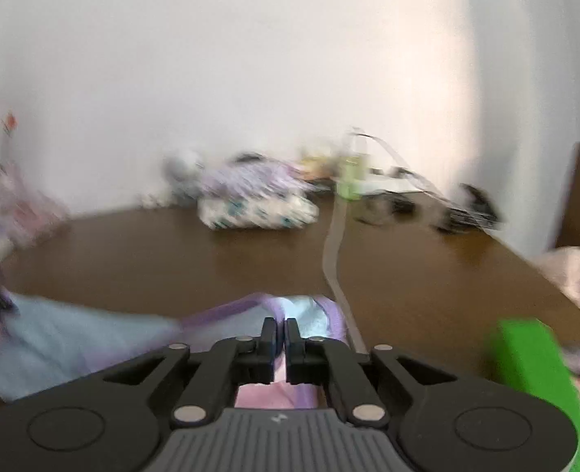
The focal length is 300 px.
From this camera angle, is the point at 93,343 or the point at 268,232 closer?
the point at 93,343

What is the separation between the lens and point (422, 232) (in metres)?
0.449

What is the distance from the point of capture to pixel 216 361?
77 mm

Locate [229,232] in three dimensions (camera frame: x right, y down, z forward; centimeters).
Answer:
(-10.2, -0.6, 51.6)

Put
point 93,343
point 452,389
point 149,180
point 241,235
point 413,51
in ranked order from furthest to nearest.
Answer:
1. point 149,180
2. point 413,51
3. point 241,235
4. point 93,343
5. point 452,389

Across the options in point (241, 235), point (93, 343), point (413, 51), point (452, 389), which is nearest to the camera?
point (452, 389)

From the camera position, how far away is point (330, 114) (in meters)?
0.697

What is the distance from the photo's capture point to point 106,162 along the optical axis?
721mm

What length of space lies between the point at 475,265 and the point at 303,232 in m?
0.265

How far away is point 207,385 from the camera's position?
63mm

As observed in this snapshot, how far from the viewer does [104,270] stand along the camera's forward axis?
421mm

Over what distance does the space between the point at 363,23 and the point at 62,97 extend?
2.728 feet

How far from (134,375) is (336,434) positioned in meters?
0.054

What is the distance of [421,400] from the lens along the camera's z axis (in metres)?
0.057

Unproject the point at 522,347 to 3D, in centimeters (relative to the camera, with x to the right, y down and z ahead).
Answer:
(17.8, 8.1, 17.3)

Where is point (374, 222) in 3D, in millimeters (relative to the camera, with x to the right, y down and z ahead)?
(141, -24, 503)

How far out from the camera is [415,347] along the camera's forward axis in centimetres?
23.4

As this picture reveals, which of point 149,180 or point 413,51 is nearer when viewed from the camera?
point 413,51

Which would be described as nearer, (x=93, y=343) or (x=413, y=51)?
(x=93, y=343)

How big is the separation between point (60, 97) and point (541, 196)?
150.6cm

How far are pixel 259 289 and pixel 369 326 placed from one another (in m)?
0.133

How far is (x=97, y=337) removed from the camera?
0.863 feet

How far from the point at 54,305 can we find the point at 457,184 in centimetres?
92.6
